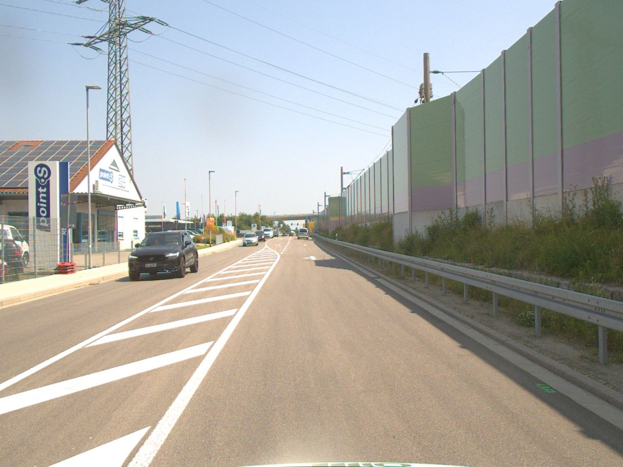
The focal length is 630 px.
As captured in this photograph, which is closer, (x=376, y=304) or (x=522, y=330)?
(x=522, y=330)

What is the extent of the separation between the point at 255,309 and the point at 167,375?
18.4ft

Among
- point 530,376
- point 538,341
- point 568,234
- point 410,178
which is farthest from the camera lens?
point 410,178

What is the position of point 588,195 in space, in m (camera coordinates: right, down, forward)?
(6.36, -0.84, 14.27)

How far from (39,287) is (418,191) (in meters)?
16.4

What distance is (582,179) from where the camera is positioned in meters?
14.5

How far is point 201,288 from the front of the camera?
57.5 feet

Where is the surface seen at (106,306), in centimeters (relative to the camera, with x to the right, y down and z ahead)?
(-451, 153, 1395)

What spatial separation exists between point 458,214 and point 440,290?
9865 mm

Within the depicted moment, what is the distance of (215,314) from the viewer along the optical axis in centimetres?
1173

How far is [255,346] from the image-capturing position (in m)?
8.41

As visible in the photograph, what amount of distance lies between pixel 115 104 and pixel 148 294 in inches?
2204

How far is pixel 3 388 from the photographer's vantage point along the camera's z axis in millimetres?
6546

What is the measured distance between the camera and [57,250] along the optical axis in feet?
89.5

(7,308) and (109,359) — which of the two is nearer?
(109,359)

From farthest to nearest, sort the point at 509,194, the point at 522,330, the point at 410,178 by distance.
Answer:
the point at 410,178
the point at 509,194
the point at 522,330

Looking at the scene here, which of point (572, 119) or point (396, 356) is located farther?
point (572, 119)

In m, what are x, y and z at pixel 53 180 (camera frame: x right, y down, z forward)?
(-11.08, -2.15, 27.32)

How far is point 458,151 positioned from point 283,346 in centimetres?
1874

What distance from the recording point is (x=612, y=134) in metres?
13.1

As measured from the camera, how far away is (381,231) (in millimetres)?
40428

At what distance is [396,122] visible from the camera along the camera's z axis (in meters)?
32.4

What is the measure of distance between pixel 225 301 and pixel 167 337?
4.87 metres
